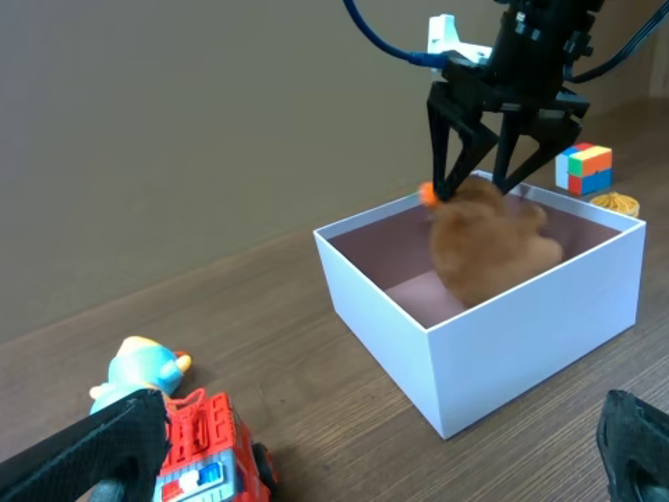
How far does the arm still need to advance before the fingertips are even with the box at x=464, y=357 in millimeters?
147 millimetres
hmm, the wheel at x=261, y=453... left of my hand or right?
Left
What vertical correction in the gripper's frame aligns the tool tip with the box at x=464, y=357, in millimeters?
Down 105 millimetres
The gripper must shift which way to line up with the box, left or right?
Right
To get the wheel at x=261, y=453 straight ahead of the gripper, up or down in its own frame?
Down
